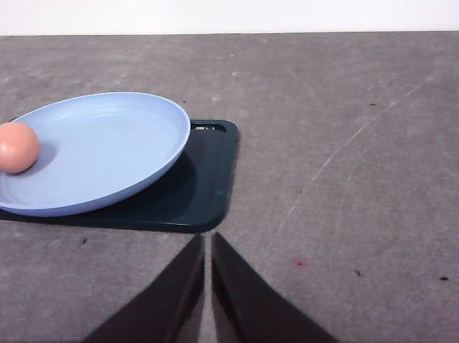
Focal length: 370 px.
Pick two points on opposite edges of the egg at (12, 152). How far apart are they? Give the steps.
Real span ≈ 4.9 cm
Edge pixels: (12, 121), (12, 172)
Apparent span = 172 - 121 = 51 px
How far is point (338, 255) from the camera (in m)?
0.255
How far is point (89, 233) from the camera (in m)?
0.285
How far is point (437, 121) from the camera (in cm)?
39.4
